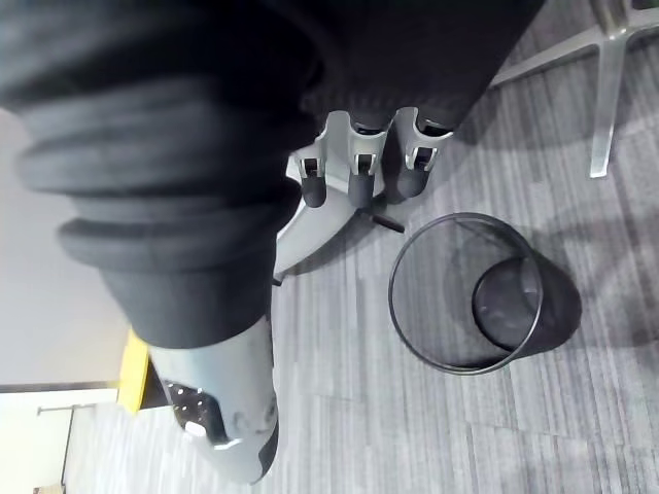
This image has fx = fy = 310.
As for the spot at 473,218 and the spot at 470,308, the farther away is the spot at 470,308.
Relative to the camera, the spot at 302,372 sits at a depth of 110.4 cm.
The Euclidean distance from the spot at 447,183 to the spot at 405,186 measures 64.7 cm.
